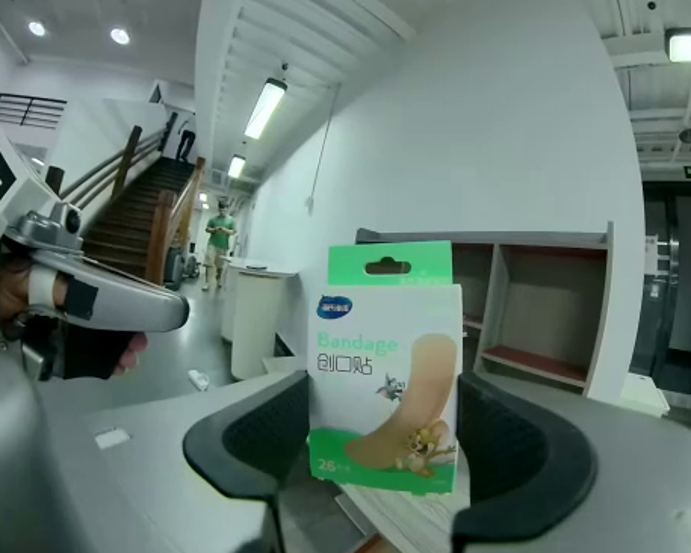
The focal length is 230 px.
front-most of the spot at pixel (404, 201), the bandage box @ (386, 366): the bandage box @ (386, 366)
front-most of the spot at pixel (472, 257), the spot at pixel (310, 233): the spot at pixel (472, 257)
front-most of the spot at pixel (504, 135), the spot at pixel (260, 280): the spot at pixel (504, 135)
